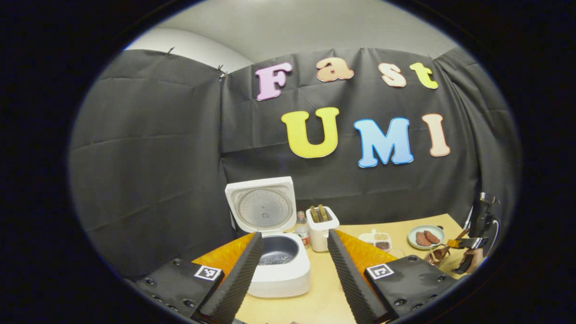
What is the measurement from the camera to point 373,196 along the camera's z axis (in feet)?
2.69

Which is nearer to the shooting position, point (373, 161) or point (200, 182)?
point (373, 161)

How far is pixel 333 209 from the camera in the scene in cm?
90.1

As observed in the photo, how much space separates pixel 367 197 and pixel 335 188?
0.723 ft

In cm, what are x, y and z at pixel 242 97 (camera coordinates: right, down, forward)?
(-37.8, -60.3, 110.9)

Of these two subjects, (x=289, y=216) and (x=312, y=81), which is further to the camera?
(x=312, y=81)

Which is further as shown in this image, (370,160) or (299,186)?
(299,186)

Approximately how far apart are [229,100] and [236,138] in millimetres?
421

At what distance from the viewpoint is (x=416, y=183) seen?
27.78 inches

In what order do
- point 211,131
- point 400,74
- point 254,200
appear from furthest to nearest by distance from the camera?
point 211,131 → point 400,74 → point 254,200

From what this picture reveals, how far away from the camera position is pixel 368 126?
0.81 meters

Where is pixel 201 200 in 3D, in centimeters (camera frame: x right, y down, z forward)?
(-58.7, 28.4, 87.6)

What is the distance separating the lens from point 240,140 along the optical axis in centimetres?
108.5

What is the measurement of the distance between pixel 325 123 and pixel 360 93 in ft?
1.11

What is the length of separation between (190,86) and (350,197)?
1.49 meters

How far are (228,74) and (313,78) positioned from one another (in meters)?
0.89

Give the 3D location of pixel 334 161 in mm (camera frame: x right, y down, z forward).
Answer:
(282, -6, 891)

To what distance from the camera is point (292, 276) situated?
28.3 centimetres

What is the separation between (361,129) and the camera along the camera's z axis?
0.82 metres

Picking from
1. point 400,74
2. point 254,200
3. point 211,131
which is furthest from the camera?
point 211,131

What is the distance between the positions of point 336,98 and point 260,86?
1.986 feet

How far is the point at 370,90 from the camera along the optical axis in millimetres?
776

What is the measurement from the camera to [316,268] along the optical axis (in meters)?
0.49
